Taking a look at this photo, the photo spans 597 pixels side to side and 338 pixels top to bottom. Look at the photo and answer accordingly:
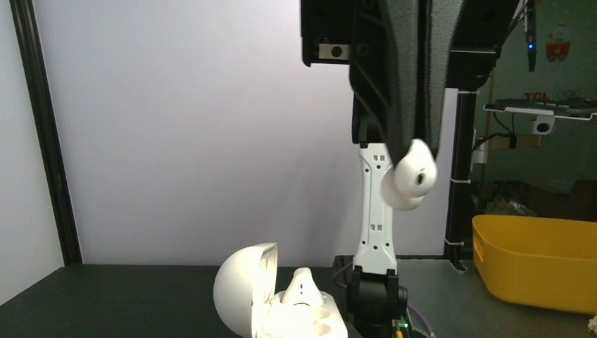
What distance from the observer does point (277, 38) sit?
70.4 cm

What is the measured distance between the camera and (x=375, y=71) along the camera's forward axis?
13.7 cm

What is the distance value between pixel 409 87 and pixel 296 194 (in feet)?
2.24

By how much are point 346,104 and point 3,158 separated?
77.3cm

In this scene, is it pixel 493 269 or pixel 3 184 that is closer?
pixel 493 269

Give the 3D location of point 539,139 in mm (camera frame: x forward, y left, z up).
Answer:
(762, -600, 80)

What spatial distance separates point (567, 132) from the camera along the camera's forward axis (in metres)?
2.45

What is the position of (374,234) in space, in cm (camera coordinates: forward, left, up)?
(44.5, -10.6, -9.1)

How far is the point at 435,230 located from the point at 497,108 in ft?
1.07

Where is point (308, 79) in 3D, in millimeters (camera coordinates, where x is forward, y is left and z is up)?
(721, -16, 216)

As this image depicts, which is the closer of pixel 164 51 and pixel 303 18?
pixel 303 18

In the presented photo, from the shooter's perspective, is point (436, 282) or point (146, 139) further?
point (146, 139)

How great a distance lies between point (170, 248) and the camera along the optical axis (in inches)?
32.56

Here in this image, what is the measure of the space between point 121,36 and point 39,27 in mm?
193

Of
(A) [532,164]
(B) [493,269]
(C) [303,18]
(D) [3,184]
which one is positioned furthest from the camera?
(A) [532,164]

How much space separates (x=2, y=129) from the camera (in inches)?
26.08

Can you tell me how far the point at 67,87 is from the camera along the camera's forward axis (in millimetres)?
745

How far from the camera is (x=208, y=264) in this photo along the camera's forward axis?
2.727ft

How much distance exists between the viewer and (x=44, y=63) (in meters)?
0.73

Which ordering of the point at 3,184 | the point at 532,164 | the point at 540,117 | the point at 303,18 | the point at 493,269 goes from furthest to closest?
the point at 532,164
the point at 540,117
the point at 3,184
the point at 493,269
the point at 303,18

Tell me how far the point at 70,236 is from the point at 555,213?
11.036 feet

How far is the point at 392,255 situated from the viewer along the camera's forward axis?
17.31 inches

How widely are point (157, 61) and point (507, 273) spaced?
88.4 cm
